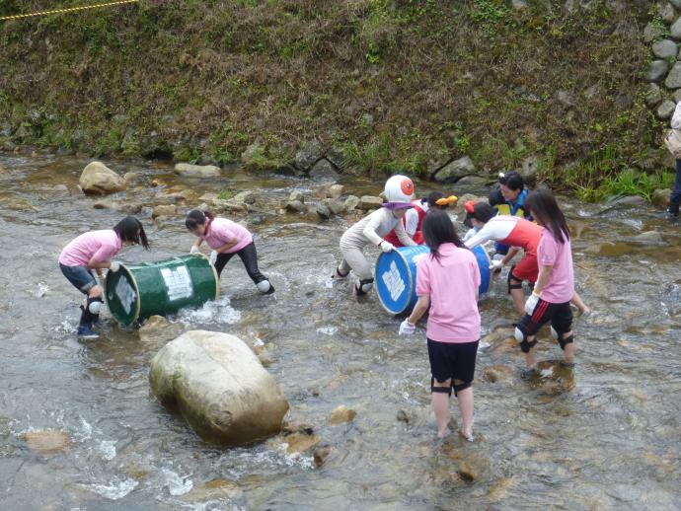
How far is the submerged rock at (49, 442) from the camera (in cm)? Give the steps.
Opposite edges: (25, 441), (70, 438)
Actual size: about 36.1 cm
Size in the image = sqrt((70 - 25)^2 + (441 - 438)^2) = 45 px
Focal length: about 770 px
Depth = focal length * actual size / size in the image = 770 * 36.1 / 45 = 617.7 cm
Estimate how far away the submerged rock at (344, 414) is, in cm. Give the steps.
Opposite edges: (329, 416), (356, 414)
Actual size: about 22.8 cm
Size in the image = sqrt((356 - 329)^2 + (416 - 414)^2) = 27 px
Depth = focal length * actual size / size in the image = 770 * 22.8 / 27 = 650.2 cm
